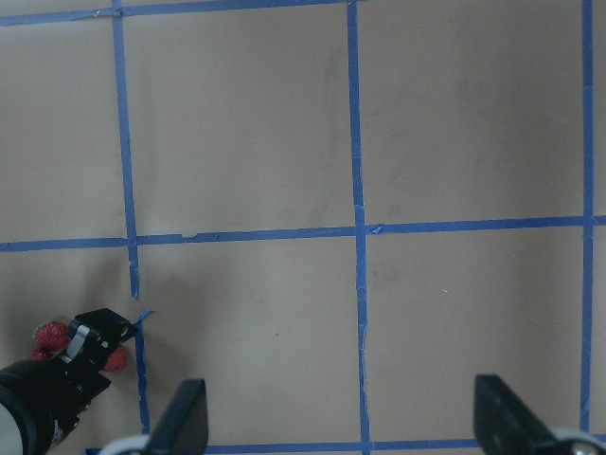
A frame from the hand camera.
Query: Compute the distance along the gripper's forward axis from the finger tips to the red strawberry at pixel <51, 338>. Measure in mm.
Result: Estimated 283 millimeters.
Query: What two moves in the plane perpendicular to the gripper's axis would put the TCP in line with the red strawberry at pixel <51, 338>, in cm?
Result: The alignment correction needed for the red strawberry at pixel <51, 338> in the gripper frame is 27.7 centimeters to the left and 8.6 centimeters down.
